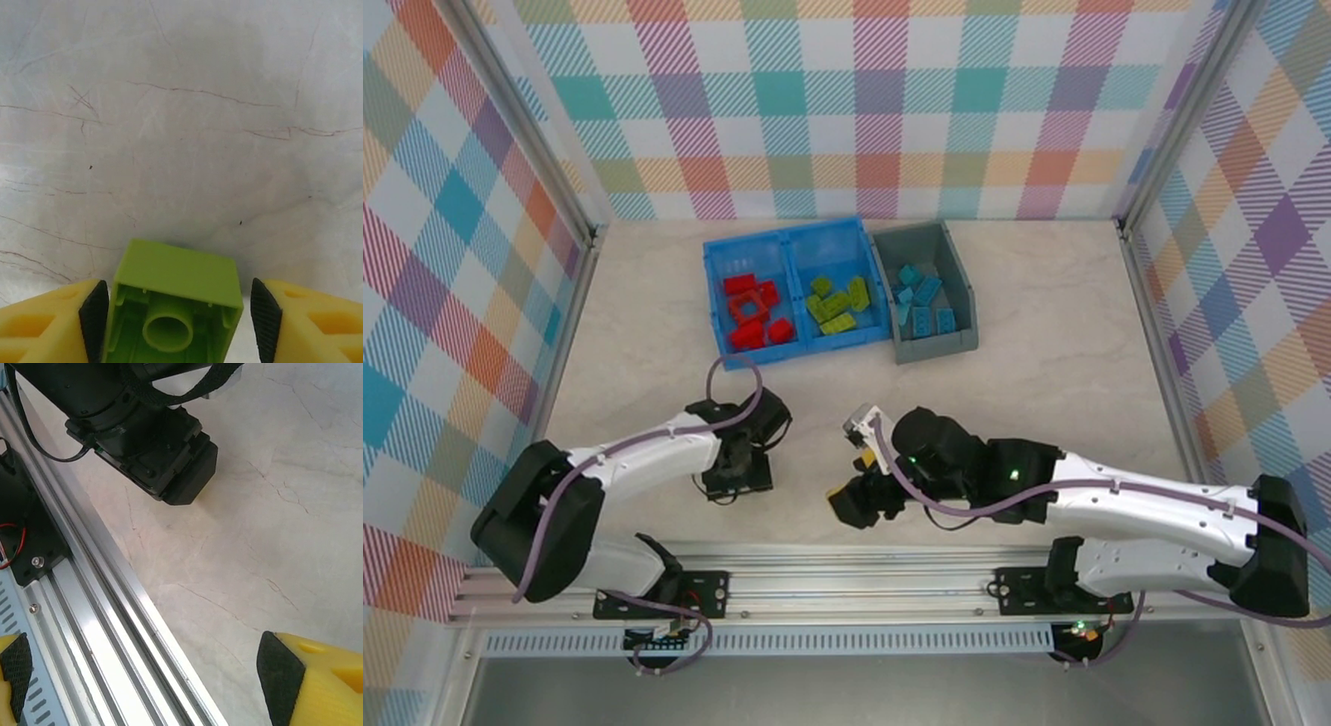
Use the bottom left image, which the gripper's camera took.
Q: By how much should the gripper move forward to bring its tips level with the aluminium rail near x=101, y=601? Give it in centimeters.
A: 18.6 centimeters
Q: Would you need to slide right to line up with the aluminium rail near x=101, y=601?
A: No
